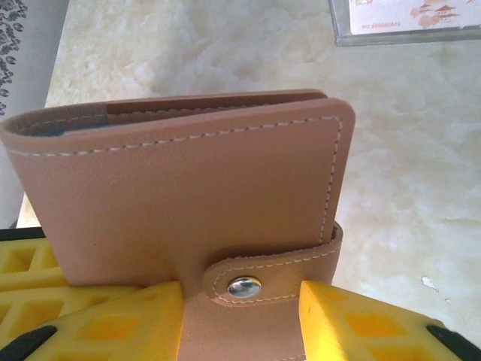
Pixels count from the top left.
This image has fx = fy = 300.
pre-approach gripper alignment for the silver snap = Right by 0 millimeters / up by 9 millimeters
